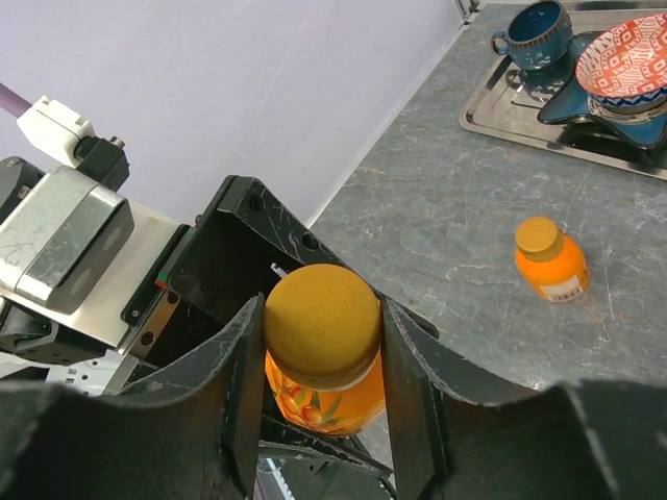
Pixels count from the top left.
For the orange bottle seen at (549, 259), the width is 58 millimeters.
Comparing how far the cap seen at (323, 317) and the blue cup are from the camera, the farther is the blue cup.
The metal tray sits 625 millimeters from the camera.
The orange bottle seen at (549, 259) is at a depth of 393 millimeters.
